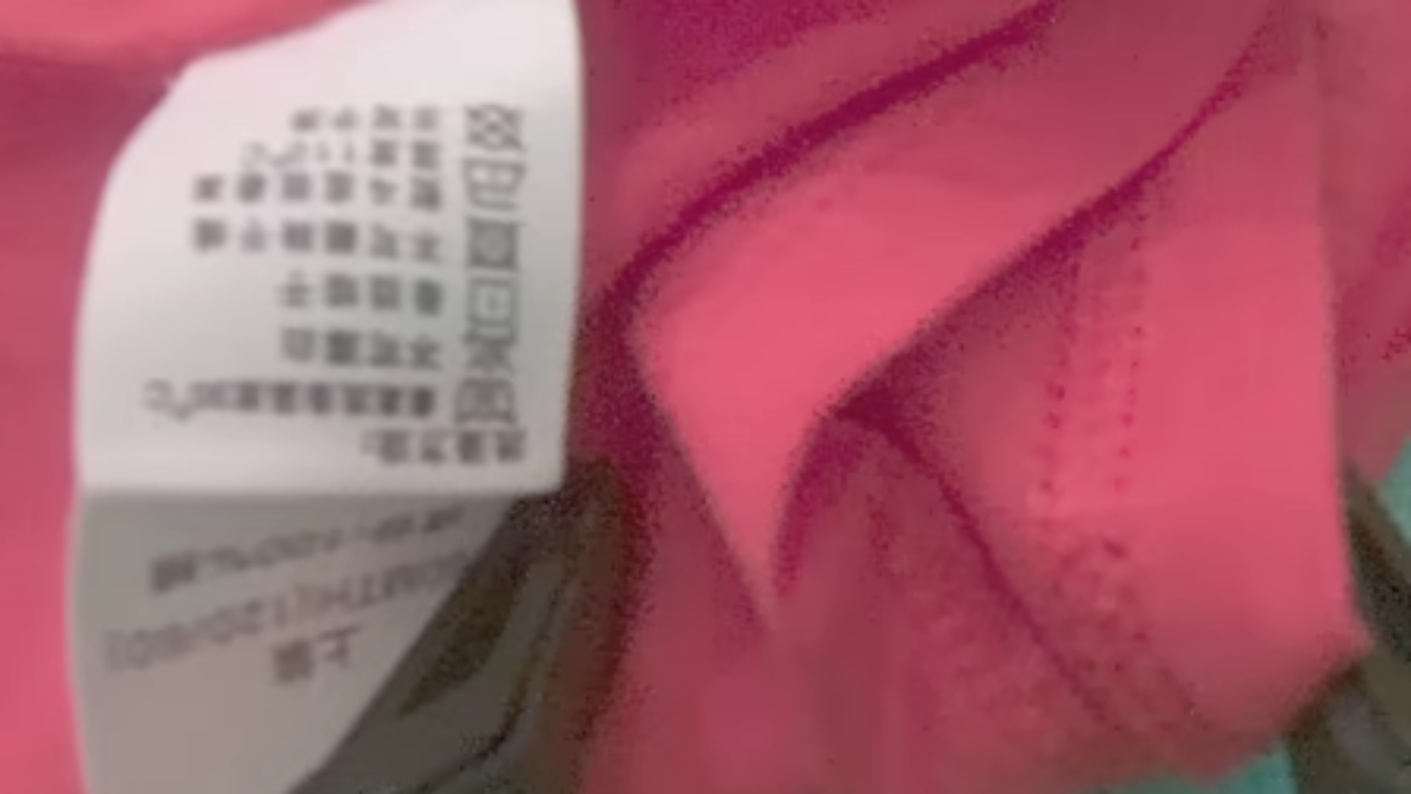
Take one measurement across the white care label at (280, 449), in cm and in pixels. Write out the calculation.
Physical span ≈ 2.5 cm
Endpoints: (77, 444), (562, 458)
Apparent span = √((562 − 77)² + (458 − 444)²) = 485 px
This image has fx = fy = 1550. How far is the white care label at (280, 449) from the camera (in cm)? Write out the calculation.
Distance from the camera = focal length × physical span / apparent span = 1550 × 2.5 / 485 = 8.0 cm
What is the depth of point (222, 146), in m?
0.09
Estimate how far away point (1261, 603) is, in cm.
8.4
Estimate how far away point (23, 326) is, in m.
0.11
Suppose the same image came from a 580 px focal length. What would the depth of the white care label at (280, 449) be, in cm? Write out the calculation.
Distance from the camera = focal length × physical span / apparent span = 580 × 2.5 / 485 = 3.0 cm
